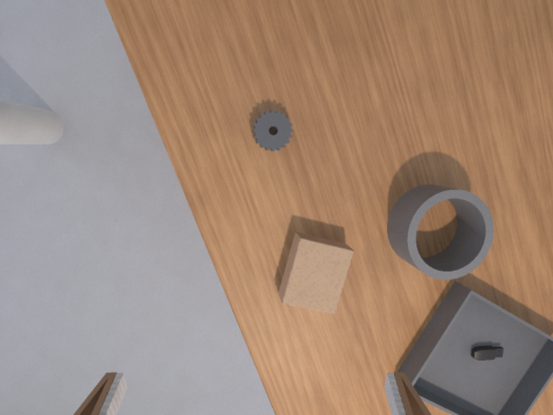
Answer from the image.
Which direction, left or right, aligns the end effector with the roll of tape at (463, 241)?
Right
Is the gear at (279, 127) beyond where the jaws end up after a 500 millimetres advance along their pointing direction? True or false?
False
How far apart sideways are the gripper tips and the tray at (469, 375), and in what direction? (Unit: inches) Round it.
Right 10 inches
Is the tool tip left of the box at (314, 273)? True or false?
True
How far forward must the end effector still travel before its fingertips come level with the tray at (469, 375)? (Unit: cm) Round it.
Approx. 23 centimetres
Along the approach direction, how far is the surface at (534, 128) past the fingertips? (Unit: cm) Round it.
Approx. 34 centimetres
